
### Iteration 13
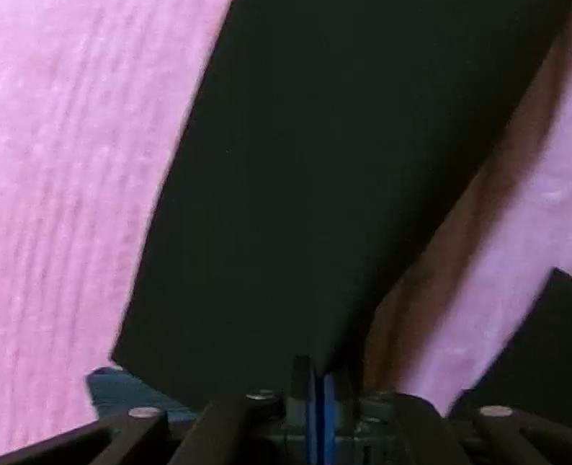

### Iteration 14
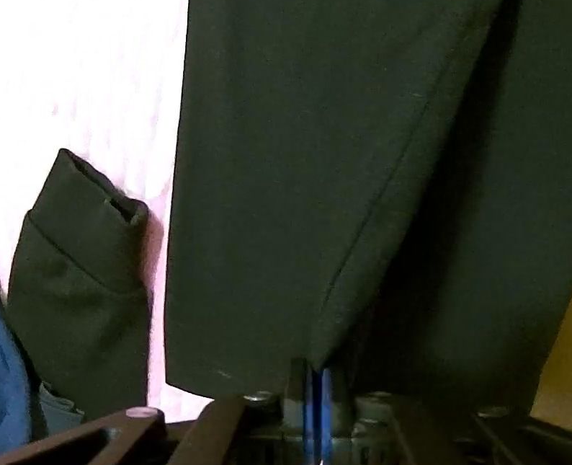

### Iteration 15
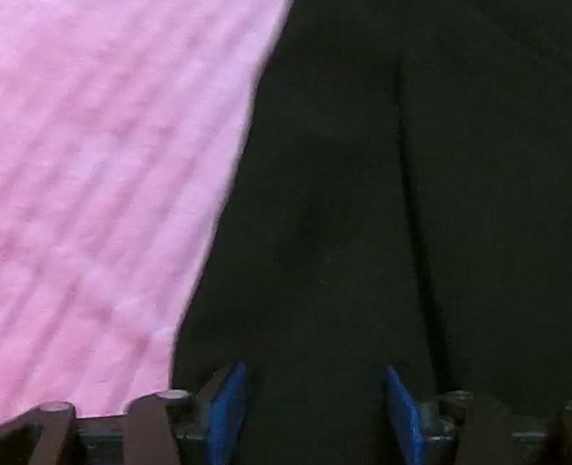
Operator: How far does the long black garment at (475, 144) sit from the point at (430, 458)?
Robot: 16.2 centimeters
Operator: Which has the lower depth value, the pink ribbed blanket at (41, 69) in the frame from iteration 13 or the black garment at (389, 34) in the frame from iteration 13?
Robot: Looks like the black garment.
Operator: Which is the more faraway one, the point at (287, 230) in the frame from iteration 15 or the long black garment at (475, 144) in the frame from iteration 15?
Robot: Farther: the long black garment at (475, 144) in the frame from iteration 15
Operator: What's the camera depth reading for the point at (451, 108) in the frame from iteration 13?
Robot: It's about 16.1 centimeters away.
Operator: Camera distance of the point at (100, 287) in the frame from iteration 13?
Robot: Maybe 24.5 centimeters.
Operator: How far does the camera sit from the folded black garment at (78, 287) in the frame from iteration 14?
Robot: Depth: 32.6 centimeters.
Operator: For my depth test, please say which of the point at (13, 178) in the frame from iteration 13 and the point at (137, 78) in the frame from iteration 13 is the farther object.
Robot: Farther: the point at (13, 178) in the frame from iteration 13
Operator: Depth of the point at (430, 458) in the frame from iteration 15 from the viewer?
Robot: Roughly 9.1 centimeters from the viewpoint.
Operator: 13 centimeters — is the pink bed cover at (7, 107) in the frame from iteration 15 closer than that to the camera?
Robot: No.
